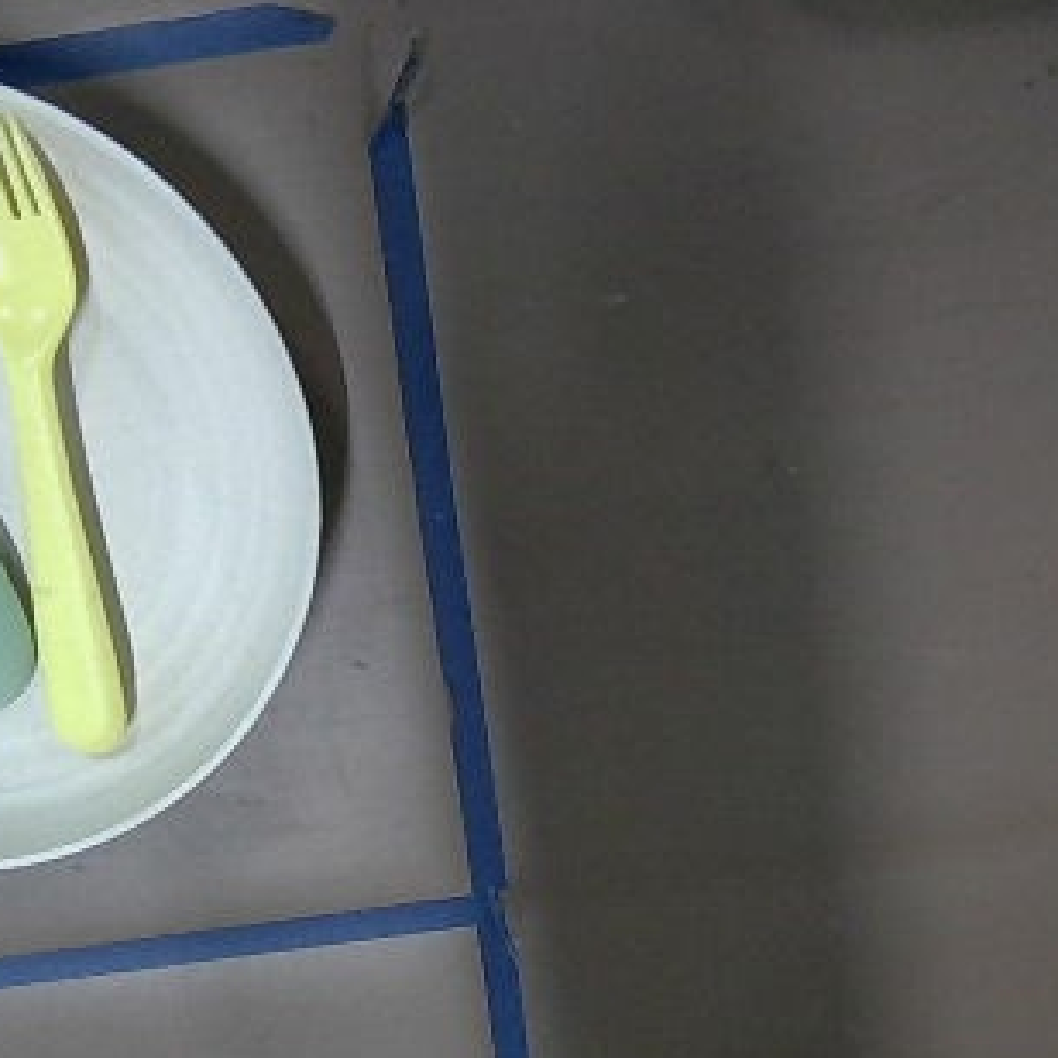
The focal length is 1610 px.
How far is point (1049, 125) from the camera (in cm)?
39.3
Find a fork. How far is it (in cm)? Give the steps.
Location: (25, 266)
Endpoints: (3, 115), (103, 749)
Apparent size = sqrt((103 - 3)^2 + (749 - 115)^2) = 642 px
Physical size: about 16.1 cm
Distance = focal length * physical size / apparent size = 1610 * 16.1 / 642 = 40.4 cm
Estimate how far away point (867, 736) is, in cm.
44.8
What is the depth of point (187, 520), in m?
0.42
